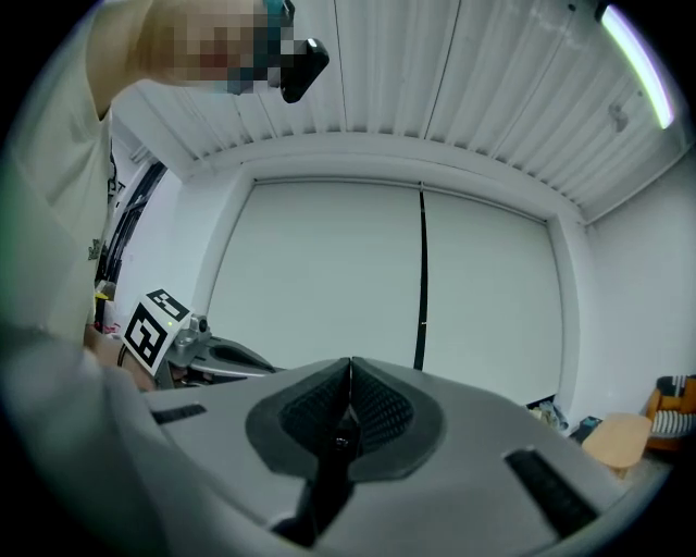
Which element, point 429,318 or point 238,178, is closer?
point 429,318

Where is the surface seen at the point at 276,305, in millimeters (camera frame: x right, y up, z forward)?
(-563, -195, 1196)

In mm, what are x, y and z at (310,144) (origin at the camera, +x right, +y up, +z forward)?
(-383, 1314, 1309)

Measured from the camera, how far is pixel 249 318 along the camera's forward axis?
117.4cm

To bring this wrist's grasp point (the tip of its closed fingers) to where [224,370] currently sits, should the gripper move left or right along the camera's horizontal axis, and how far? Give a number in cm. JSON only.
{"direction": "left", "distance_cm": 13.4}

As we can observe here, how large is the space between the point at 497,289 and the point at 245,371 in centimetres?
170.9

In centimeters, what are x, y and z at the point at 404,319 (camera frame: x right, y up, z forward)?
(39.0, -28.6, 114.3)

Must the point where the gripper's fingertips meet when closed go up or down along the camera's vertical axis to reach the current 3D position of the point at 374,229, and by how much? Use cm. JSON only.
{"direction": "up", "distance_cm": 48.0}

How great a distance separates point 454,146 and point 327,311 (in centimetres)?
197.9

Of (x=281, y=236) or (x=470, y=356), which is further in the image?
(x=281, y=236)

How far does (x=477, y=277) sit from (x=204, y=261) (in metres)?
2.358

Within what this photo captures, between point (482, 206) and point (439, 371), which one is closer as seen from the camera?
point (439, 371)

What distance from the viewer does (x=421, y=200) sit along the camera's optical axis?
1.416m

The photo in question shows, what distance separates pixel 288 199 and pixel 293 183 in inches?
9.12

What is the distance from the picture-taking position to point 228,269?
4.253ft

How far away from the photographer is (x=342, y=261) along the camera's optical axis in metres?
1.274

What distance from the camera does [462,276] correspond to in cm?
119.0

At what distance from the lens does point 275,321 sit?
3.817 feet

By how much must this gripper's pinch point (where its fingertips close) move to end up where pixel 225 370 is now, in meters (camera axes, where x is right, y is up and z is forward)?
(-0.133, -0.049, 0.040)

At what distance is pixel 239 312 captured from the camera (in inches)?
46.75

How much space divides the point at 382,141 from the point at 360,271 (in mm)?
1249

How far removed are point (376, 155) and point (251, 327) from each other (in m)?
1.846

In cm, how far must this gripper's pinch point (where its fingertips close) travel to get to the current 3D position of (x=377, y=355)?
110.3

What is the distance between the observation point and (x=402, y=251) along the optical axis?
1.281 meters

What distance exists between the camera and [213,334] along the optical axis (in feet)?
3.739
